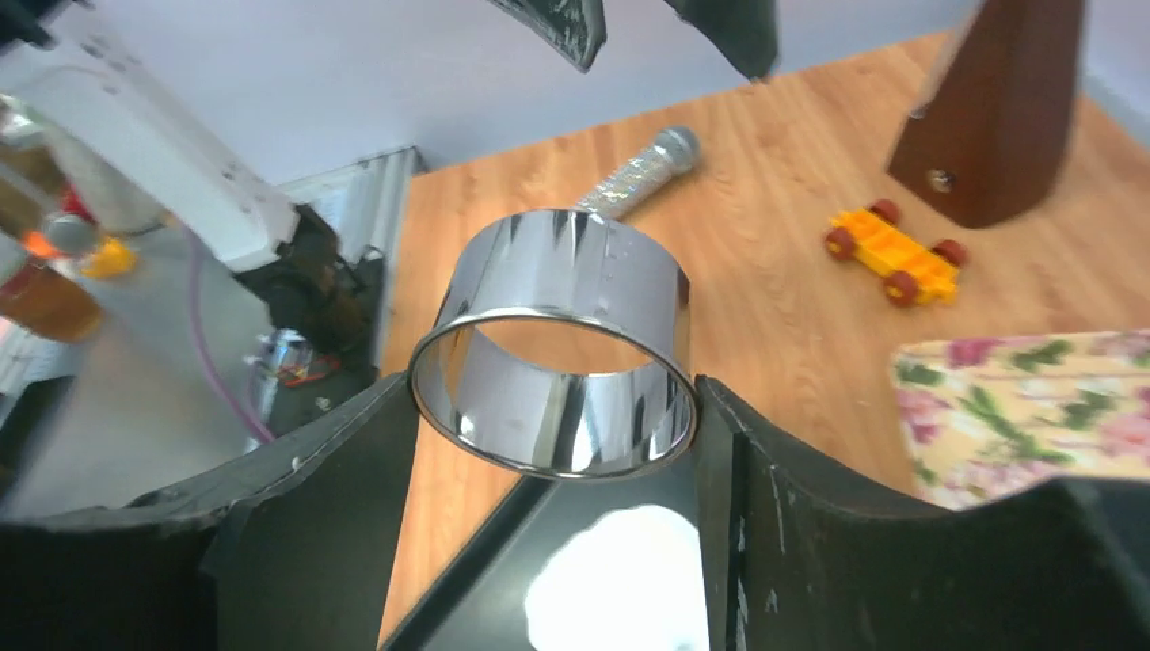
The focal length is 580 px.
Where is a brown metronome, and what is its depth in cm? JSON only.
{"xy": [997, 109], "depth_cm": 41.7}
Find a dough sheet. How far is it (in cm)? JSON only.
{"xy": [631, 583], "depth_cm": 39.6}
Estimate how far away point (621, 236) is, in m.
0.136
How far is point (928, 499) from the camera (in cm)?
37.5
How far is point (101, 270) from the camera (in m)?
0.790
